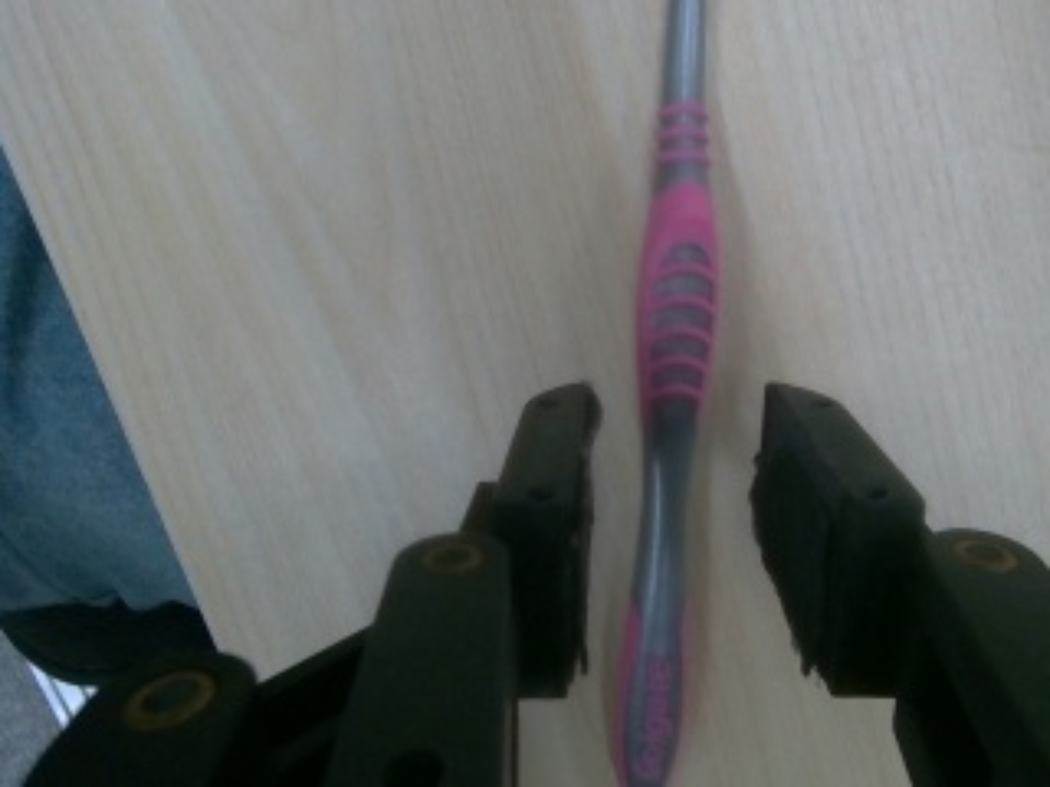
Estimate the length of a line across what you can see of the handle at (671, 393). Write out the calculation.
Real size ≈ 1.1 cm
Endpoints: (641, 392), (704, 395)
Apparent size = √((704 − 641)² + (395 − 392)²) = 63 px
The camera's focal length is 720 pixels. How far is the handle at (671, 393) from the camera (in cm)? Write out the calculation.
Depth = focal length × real size / apparent size = 720 × 1.1 / 63 = 12.6 cm
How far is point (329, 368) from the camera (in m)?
0.14
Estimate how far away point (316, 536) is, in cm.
14.4
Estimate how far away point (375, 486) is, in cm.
14.0
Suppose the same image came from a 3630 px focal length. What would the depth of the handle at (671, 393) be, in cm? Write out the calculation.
Depth = focal length × real size / apparent size = 3630 × 1.1 / 63 = 63.4 cm
